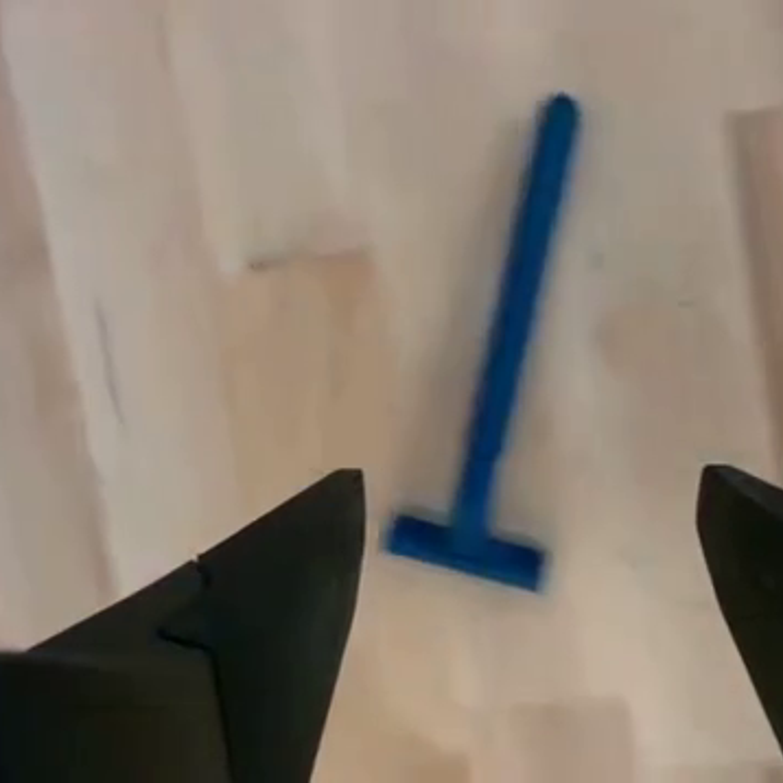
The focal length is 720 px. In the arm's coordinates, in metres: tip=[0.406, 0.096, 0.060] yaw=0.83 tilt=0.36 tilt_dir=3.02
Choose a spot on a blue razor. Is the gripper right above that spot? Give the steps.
Blue razor: at (499, 361)
Where the gripper would land: (585, 448)
Error right in the image ≈ -0.020 m
Error up in the image ≈ 0.021 m
Image right, in the arm's axes = (cos(yaw), sin(yaw)) = (cos(0.83), sin(0.83)) = (0.675, 0.738)
Image up, in the arm's axes = (-sin(yaw), cos(yaw)) = (-0.738, 0.675)
Move = error right × image right + error up × image up = -0.020 × (0.675, 0.738) + 0.021 × (-0.738, 0.675) = (-0.029, -0.001) m
New position = tip + move = (0.406, 0.096) + (-0.029, -0.001) = (0.377, 0.095) m
Length of the move = √((-0.029)² + (-0.001)²) = 0.029 m
Lined up (within 0.02 m)? 0.029 ≥ 0.02, so no
